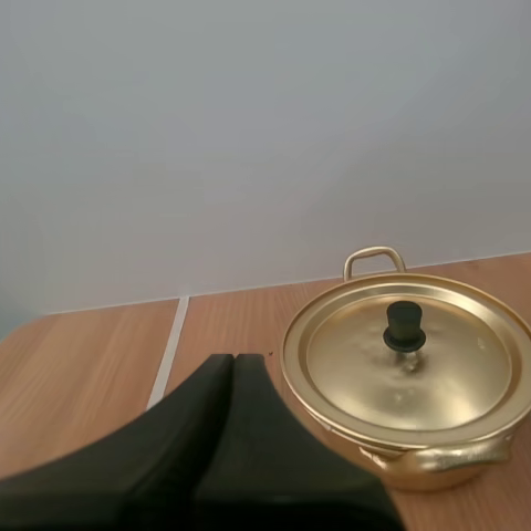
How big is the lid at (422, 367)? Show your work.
True size ≈ 16.9 cm
Edge pixels: (300, 310), (526, 415)
Size in pixels = sqrt((526 - 300)^2 + (415 - 310)^2) = 249 px
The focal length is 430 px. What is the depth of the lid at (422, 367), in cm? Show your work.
Depth = focal length * true size / size in pixels = 430 * 16.9 / 249 = 29.2 cm
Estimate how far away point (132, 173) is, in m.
0.440
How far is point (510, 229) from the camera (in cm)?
47.9
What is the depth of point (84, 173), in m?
0.440
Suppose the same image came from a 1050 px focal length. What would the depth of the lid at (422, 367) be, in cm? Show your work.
Depth = focal length * true size / size in pixels = 1050 * 16.9 / 249 = 71.3 cm
